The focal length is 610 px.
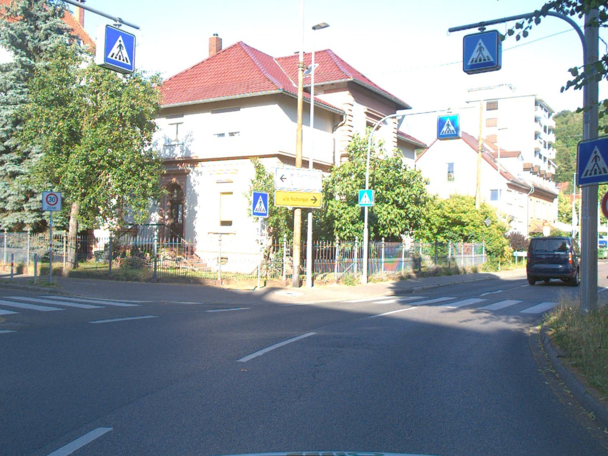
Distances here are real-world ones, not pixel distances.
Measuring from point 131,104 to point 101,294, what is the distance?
6910 mm

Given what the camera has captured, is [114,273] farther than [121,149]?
Yes

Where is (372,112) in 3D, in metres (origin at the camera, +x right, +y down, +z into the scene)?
(3.47, -5.54, 30.89)

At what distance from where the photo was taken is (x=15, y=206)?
28101mm

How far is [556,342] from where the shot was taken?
939 cm

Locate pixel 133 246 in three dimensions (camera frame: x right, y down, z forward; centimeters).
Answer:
(-831, 84, 2991)

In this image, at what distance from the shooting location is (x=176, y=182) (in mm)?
28364

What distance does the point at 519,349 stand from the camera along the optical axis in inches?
369

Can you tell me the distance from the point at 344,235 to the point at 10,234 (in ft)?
52.8

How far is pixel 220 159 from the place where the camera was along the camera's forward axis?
26.6 m

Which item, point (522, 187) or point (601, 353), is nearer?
point (601, 353)

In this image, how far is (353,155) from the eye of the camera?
28.3 metres

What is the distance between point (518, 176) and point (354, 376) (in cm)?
5919

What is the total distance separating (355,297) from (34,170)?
1370cm

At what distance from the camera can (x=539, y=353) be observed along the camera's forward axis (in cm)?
915

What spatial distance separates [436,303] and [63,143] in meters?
16.5

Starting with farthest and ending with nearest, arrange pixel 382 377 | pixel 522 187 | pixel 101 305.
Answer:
pixel 522 187 → pixel 101 305 → pixel 382 377

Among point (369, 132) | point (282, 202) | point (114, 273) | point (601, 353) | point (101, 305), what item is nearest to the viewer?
point (601, 353)

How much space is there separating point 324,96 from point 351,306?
15.4 m

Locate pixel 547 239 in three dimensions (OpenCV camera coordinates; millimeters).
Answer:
(10114, 474, 25491)

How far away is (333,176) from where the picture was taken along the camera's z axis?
82.1ft

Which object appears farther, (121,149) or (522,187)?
(522,187)

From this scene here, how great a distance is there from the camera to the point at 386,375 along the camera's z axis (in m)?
7.30
